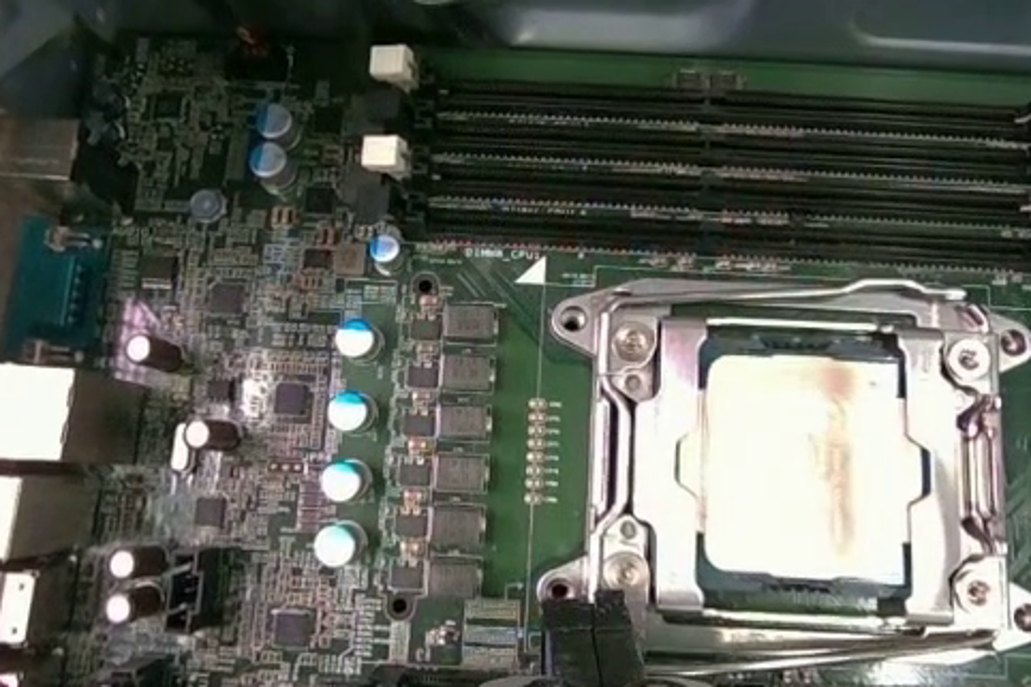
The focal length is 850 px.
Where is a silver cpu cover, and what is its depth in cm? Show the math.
Location: (801, 435)
Endpoints: (591, 476), (1002, 476)
Span in the image = 1002 - 591 = 411 px
Physical span: about 8.3 cm
Depth = focal length * physical span / span in the image = 850 * 8.3 / 411 = 17.2 cm
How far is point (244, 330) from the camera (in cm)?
18.1
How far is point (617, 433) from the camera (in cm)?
17.2
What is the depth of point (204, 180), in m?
0.188
